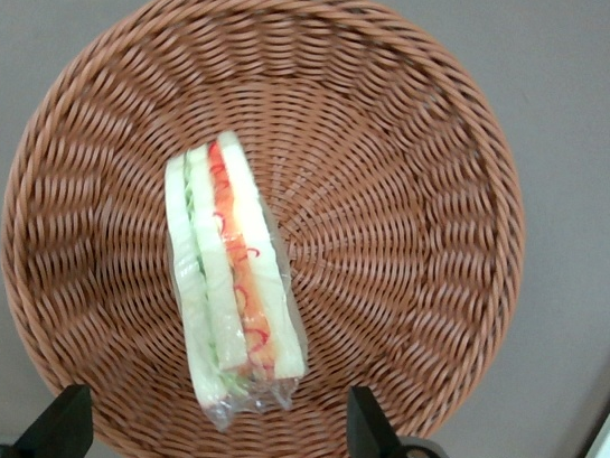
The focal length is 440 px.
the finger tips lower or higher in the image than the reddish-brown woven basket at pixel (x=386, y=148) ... lower
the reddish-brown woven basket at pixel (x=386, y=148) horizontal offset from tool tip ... 4 inches right
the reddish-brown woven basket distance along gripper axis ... 5 inches
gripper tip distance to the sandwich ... 2 inches
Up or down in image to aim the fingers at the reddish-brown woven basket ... up
